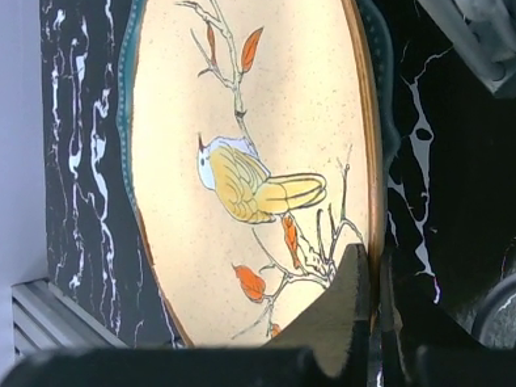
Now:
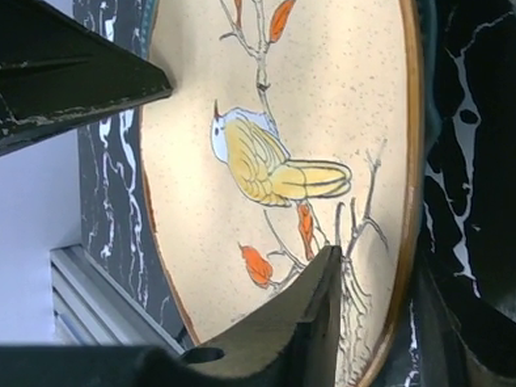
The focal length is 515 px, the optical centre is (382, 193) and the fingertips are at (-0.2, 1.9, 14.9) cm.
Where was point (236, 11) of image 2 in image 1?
[210, 48]
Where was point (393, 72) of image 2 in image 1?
[350, 82]
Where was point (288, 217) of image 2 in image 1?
[274, 231]
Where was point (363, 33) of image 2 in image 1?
[322, 52]
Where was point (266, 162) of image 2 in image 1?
[250, 182]
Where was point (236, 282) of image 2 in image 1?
[232, 302]
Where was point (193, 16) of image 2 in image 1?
[171, 58]
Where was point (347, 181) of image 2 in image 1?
[323, 188]
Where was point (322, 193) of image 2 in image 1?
[302, 203]
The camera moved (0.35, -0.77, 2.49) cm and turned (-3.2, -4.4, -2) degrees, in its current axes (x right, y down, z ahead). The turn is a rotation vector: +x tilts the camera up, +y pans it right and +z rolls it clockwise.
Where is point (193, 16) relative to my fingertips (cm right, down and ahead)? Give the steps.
In image 1: (171, 58)
Lens distortion: small
Without the rotation = (171, 58) rotated by (3.2, 4.4, 2) degrees = (218, 24)
Shift in x = 218 - 193 = 25 px
Pixels from centre = 218 - 382 = -164 px
Depth = (focal length × move right - pixels from centre × move ahead) / shift = (515 × 0.35 - (-164) × 2.49) / 25 = (180.25 - (-408.36)) / 25 = 588.61 / 25 = 23.5 cm
Right of the camera = (x - centre x) × depth / focal length = (193 - 382) × 23.5 / 515 = -8.6 cm
Down from the camera = (y - centre y) × depth / focal length = (16 - 193) × 23.5 / 515 = -8.1 cm
Offset = (right, down, depth) - fingertips = (-8.6, -8.1, 23.5) - (-0.2, 1.9, 14.9) = (-8.4, -10.0, 8.6) cm
Would the fingertips close on that exact spot? no
